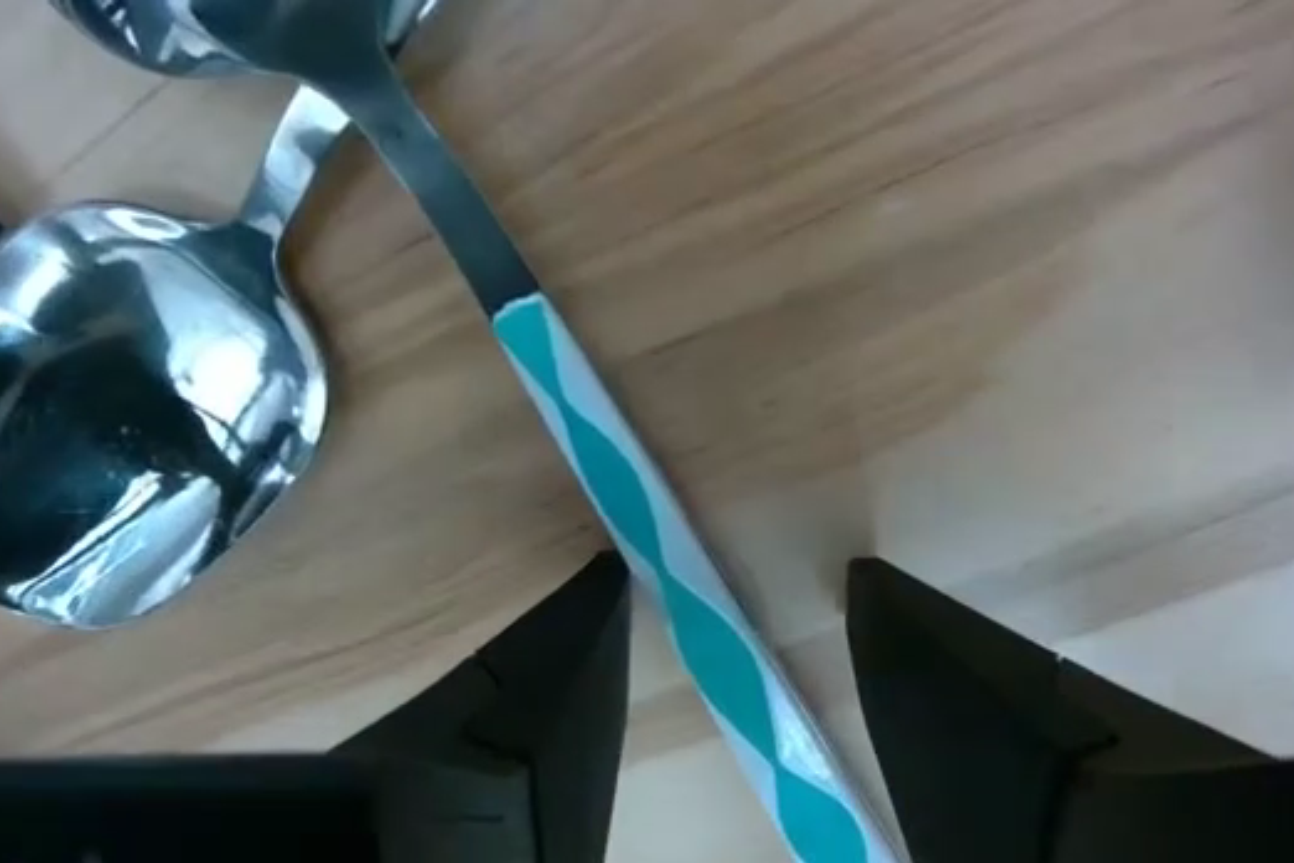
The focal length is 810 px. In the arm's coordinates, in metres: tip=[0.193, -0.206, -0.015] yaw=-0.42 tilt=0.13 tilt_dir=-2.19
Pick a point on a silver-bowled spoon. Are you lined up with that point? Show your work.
Silver-bowled spoon: pixel (658, 534)
Going straight down, the gripper lands at: (739, 593)
Gap right in the picture: about -0.011 m
Gap up in the picture: about 0.016 m
Picture right, in the arm's axes = (cos(yaw), sin(yaw)) = (cos(-0.42), sin(-0.42)) = (0.913, -0.408)
Picture up, in the arm's axes = (-sin(yaw), cos(yaw)) = (0.408, 0.913)
Move = gap right * picture right + gap up * picture up = -0.011 * (0.913, -0.408) + 0.016 * (0.408, 0.913) = (-0.004, 0.019) m
Target = tip + move = (0.193, -0.206) + (-0.004, 0.019) = (0.189, -0.187) m
Distance to move = sqrt((-0.004)^2 + 0.019^2) = 0.019 m
Lined up (within 0.02 m)? 0.019 < 0.02, so yes
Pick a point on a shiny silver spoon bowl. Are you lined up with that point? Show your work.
Shiny silver spoon bowl: pixel (112, 447)
Going straight down, the gripper lands at: (739, 593)
Gap right in the picture: about -0.073 m
Gap up in the picture: about 0.026 m
Picture right, in the arm's axes = (cos(yaw), sin(yaw)) = (cos(-0.42), sin(-0.42)) = (0.913, -0.408)
Picture up, in the arm's axes = (-sin(yaw), cos(yaw)) = (0.408, 0.913)
Move = gap right * picture right + gap up * picture up = -0.073 * (0.913, -0.408) + 0.026 * (0.408, 0.913) = (-0.056, 0.054) m
Target = tip + move = (0.193, -0.206) + (-0.056, 0.054) = (0.137, -0.152) m
Distance to move = sqrt((-0.056)^2 + 0.054^2) = 0.078 m
Lined up (within 0.02 m)? 0.078 >= 0.02, so no
